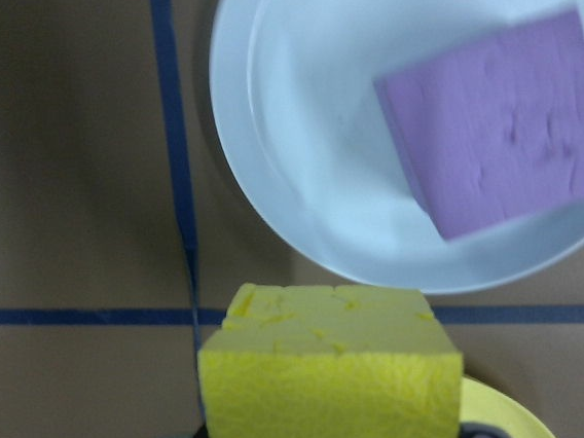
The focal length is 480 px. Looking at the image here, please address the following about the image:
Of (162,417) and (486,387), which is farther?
(162,417)

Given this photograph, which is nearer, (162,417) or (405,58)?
(405,58)

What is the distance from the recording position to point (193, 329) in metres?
0.253

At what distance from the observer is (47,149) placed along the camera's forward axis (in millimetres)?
235

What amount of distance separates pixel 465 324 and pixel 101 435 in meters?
0.217

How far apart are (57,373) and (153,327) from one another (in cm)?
6.9

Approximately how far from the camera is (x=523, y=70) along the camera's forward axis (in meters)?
0.145

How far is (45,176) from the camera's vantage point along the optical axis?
0.239 m

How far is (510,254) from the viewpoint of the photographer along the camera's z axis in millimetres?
211

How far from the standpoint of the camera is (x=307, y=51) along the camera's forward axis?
0.207 meters

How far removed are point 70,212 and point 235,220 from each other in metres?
0.086

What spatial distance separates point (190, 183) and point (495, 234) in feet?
0.474

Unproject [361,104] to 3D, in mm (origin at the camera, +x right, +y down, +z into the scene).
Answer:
(31, -51, 211)

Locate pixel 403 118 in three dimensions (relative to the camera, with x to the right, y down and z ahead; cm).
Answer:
(3.6, -3.2, 15.2)

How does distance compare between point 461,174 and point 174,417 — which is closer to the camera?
point 461,174

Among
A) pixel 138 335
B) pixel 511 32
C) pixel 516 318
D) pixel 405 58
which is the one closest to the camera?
pixel 511 32

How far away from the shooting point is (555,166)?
151mm

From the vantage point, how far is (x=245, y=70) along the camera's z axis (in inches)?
8.13

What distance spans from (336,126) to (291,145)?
0.072ft

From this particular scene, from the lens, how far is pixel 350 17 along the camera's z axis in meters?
0.202

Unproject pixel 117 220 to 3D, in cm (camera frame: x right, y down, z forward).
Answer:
(-8.8, 0.1, 24.1)

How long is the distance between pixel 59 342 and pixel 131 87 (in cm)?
14.8

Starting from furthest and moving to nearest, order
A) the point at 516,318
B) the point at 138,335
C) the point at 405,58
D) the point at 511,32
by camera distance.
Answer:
the point at 138,335
the point at 516,318
the point at 405,58
the point at 511,32
